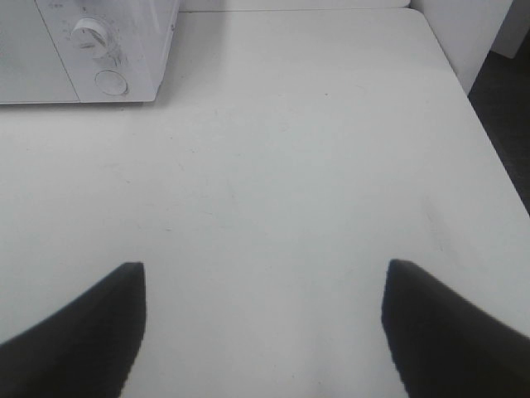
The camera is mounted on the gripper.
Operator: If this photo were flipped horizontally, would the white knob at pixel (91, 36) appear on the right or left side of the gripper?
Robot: right
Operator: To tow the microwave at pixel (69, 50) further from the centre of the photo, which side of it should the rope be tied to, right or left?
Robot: left
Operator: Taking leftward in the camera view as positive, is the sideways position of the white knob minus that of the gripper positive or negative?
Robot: positive
